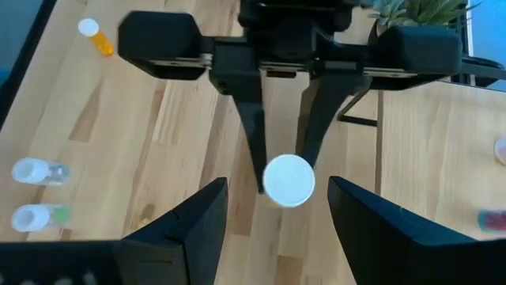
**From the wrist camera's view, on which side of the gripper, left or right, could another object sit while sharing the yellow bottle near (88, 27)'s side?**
Left

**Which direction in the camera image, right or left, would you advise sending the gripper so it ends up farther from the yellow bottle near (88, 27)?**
Right

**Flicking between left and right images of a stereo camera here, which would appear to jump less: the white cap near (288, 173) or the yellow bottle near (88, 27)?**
The yellow bottle

